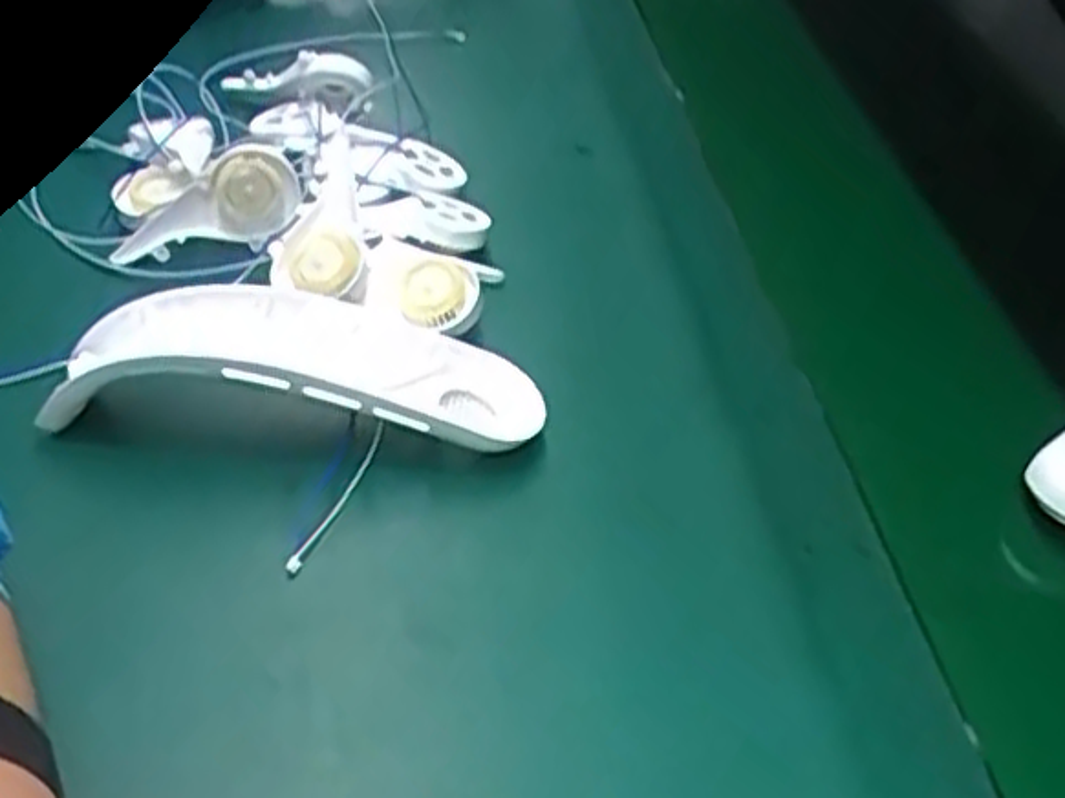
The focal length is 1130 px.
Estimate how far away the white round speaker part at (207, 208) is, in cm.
56.6
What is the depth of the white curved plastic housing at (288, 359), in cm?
47.8
